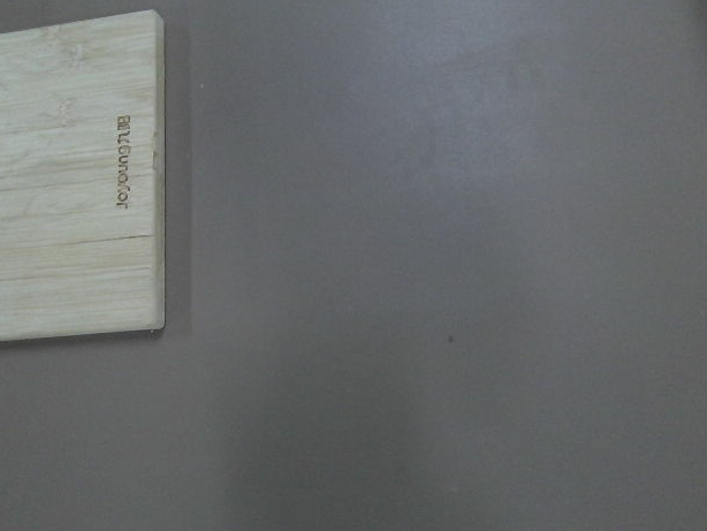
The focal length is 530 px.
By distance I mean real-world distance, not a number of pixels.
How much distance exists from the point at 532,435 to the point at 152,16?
1.322 feet

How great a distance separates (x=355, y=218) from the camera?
14.71 inches

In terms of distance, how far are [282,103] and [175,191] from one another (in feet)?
0.338

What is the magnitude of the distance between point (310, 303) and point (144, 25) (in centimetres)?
24.5

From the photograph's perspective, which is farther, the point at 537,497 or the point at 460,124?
the point at 460,124

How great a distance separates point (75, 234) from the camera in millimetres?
383

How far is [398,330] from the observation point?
14.12 inches

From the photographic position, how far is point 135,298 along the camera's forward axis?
1.212 ft

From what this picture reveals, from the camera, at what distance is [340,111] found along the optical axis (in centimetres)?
38.7

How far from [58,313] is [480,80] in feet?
1.120

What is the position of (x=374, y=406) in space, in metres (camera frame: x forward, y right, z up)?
(0.354, 0.014, -0.093)

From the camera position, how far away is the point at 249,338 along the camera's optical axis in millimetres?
371

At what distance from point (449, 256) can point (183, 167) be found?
8.11 inches

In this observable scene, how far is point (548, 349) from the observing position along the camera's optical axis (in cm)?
34.4

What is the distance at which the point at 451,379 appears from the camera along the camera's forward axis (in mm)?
349

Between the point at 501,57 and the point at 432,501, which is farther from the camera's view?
the point at 501,57

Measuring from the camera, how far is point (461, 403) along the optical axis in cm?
34.6

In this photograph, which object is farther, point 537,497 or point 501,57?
point 501,57

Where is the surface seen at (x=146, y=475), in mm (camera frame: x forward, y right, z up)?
(367, -142, -144)

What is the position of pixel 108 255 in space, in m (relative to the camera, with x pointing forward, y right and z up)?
(0.377, -0.173, 0.007)

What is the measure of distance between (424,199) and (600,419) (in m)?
0.181
